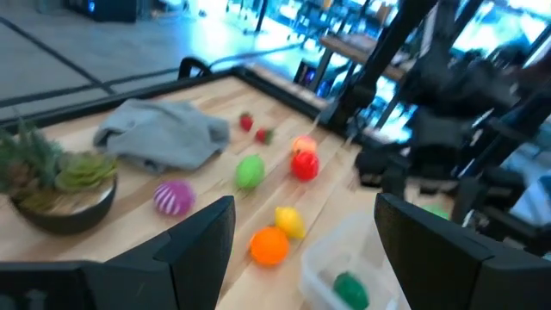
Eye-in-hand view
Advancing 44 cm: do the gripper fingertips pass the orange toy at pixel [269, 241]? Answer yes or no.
yes
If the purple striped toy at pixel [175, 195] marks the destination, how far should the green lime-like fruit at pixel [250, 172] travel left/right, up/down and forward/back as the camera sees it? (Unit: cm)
left: 9.4, then down: 2.6, then back: 9.3
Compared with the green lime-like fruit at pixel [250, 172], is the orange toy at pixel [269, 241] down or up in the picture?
down
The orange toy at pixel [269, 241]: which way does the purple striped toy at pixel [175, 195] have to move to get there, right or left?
right
